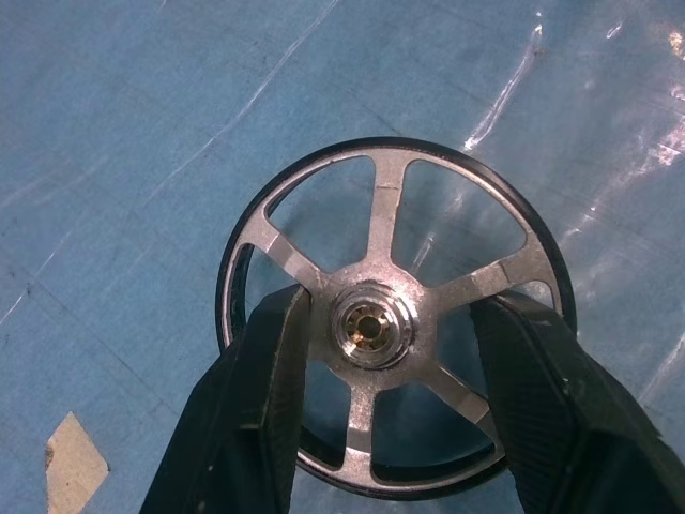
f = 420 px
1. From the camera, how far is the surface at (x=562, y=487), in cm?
Around 6.3 cm
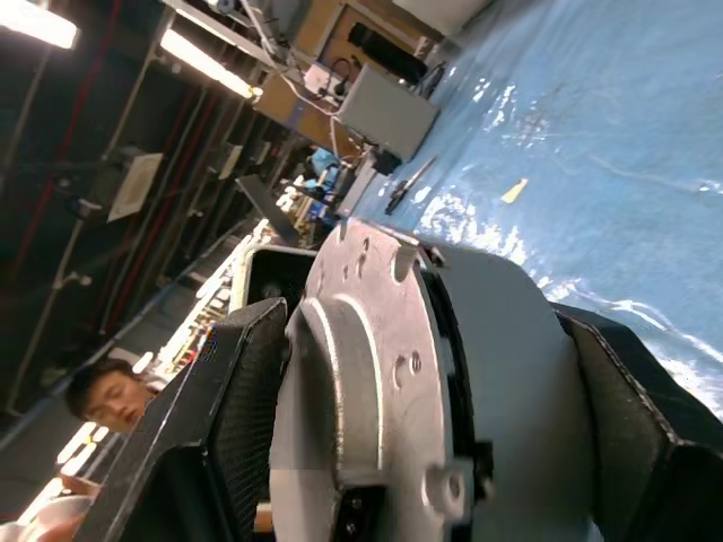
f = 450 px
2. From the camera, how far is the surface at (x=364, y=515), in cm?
Around 7.1 cm
